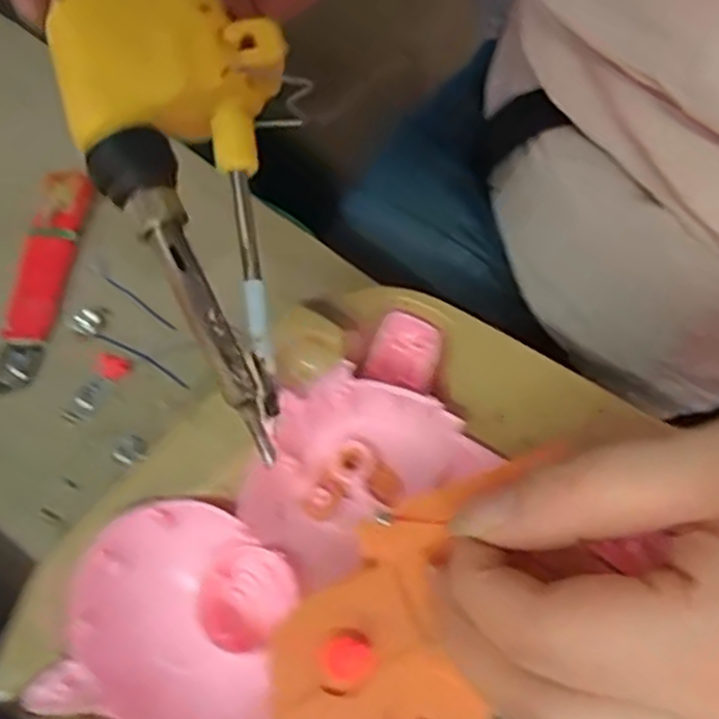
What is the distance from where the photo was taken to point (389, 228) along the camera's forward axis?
405 millimetres

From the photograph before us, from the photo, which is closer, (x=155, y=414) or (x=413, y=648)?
(x=413, y=648)

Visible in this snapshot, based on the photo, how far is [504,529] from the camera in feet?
0.546

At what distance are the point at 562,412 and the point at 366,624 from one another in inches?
4.07

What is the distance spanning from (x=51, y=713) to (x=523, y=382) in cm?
17.0

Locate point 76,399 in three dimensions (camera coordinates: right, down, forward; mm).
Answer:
(-111, 16, 299)

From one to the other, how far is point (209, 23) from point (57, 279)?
7.00 inches

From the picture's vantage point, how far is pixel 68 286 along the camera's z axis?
1.049 feet

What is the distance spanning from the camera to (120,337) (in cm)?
30.9

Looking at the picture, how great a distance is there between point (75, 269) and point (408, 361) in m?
0.154

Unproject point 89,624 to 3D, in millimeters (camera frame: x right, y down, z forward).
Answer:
(-77, 76, 221)

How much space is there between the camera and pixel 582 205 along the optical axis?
1.052 ft

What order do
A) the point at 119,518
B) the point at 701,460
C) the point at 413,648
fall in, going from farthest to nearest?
the point at 119,518
the point at 413,648
the point at 701,460

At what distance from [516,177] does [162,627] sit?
24.3 cm

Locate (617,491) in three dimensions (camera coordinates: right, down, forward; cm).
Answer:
(5.4, 2.7, 15.7)

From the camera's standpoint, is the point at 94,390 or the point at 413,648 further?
the point at 94,390

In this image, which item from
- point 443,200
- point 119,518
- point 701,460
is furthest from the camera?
point 443,200

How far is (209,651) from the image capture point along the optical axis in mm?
235

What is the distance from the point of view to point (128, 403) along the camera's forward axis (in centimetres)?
29.6

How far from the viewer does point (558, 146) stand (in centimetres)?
32.4

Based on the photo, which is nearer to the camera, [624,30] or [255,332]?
[255,332]

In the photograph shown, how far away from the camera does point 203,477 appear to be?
0.231 metres

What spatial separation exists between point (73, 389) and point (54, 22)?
0.164 meters
